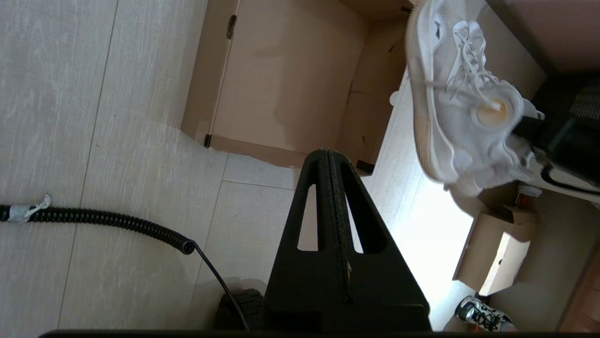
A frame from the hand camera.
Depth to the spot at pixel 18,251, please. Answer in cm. About 39.7 centimeters
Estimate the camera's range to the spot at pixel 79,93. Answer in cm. About 38.7 centimeters
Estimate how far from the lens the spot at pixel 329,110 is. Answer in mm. About 613 millimeters
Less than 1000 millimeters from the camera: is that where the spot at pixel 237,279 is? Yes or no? Yes
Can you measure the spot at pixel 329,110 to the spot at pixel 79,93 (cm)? About 40.9 centimeters
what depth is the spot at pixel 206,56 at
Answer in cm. About 42.1 centimeters
